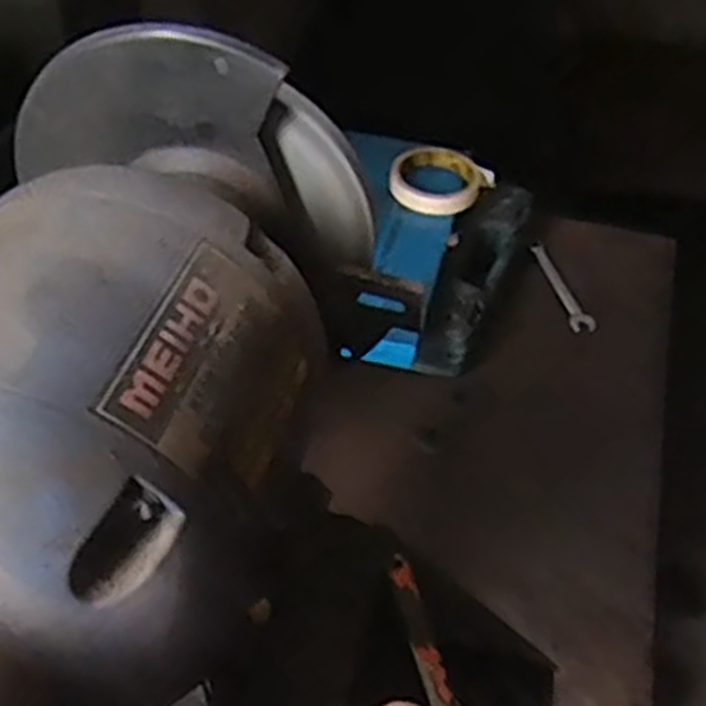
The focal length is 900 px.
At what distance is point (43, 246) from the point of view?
0.885 ft

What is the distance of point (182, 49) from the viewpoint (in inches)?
13.14

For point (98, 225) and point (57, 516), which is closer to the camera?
point (57, 516)

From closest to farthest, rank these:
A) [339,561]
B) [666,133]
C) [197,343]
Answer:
1. [197,343]
2. [339,561]
3. [666,133]

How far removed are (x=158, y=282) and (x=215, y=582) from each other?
90mm

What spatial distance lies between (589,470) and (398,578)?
0.400 metres

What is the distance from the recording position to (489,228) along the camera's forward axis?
0.964 m

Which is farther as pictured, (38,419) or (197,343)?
(197,343)

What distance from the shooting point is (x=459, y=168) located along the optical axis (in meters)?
0.986

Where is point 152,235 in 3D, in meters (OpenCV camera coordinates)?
(-0.062, -0.036, 0.282)

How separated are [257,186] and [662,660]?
1412 millimetres

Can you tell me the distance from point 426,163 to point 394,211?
0.093 metres

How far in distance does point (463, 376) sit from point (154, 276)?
65.7 cm

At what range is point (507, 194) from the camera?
3.382ft

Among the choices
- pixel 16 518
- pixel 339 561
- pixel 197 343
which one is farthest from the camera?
pixel 339 561

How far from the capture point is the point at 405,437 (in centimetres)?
83.1

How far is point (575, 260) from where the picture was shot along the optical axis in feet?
3.318

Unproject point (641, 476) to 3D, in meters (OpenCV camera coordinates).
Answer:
(0.256, 0.110, 0.794)

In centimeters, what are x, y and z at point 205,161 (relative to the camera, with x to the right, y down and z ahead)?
(-5.9, -7.6, 36.5)

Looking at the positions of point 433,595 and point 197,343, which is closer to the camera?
point 197,343

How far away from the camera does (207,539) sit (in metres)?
0.248

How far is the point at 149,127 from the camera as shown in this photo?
361mm

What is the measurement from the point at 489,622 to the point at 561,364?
1.700ft
